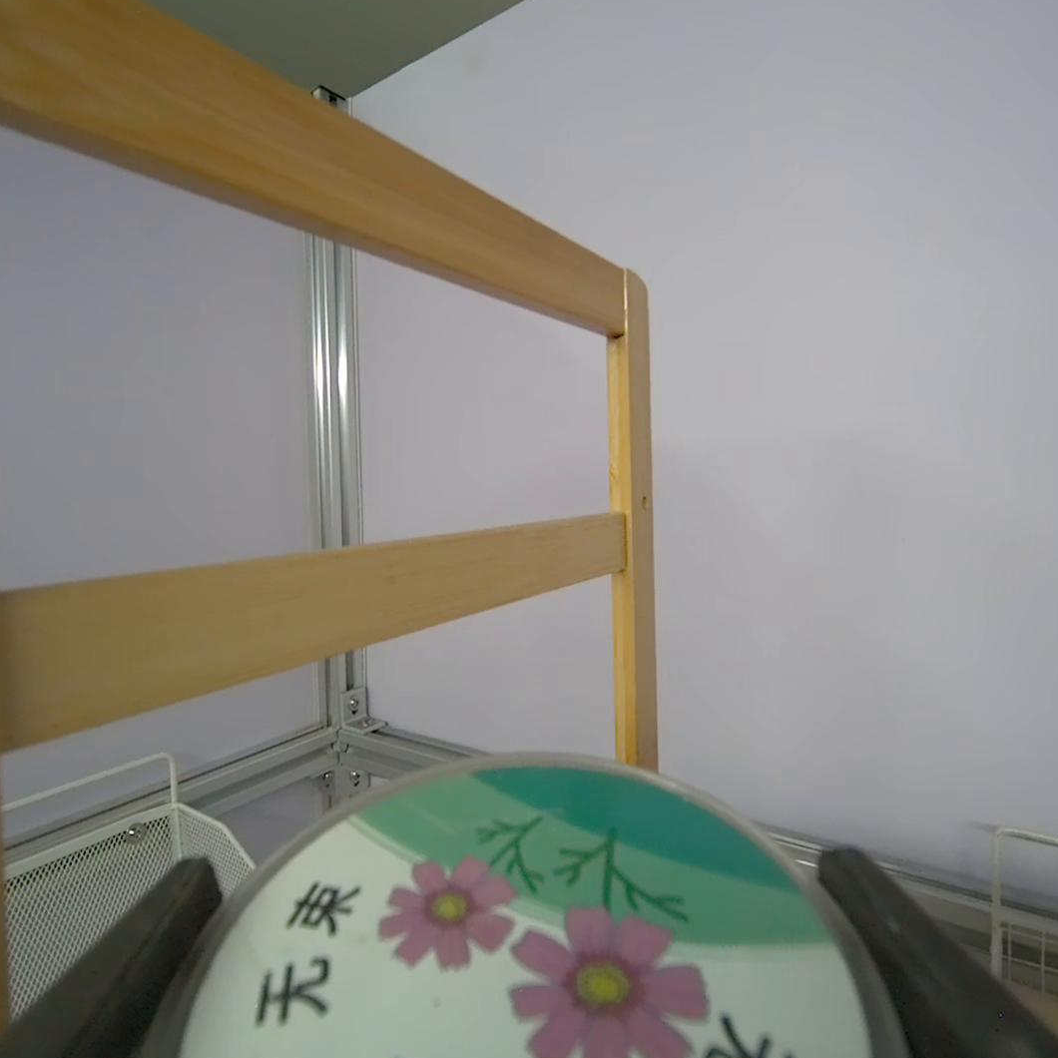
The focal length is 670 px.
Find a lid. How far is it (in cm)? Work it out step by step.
Position in the image: (529, 939)
Edges: (201, 939), (856, 939)
Span in pixels = 856 - 201 = 655 px
Real span ≈ 8.0 cm
Distance = focal length × real span / span in pixels = 670 × 8.0 / 655 = 8.2 cm
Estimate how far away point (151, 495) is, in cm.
49.5
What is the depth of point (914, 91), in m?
0.35
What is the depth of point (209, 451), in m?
0.53
